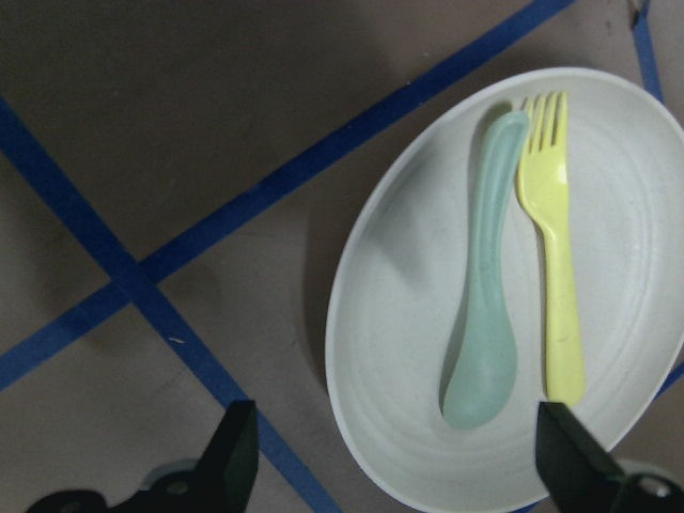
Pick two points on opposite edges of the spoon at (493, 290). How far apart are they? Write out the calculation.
Real size: about 15.3 cm
Endpoints: (473, 426), (520, 111)
Size in pixels = sqrt((520 - 473)^2 + (426 - 111)^2) = 318 px
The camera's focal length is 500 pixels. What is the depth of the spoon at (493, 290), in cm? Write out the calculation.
Distance from the camera = focal length * real size / size in pixels = 500 * 15.3 / 318 = 24.1 cm
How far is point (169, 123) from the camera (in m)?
0.19
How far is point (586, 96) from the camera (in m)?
0.21
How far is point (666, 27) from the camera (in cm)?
24.8
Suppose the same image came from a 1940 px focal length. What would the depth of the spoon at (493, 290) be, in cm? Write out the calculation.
Distance from the camera = focal length * real size / size in pixels = 1940 * 15.3 / 318 = 93.3 cm
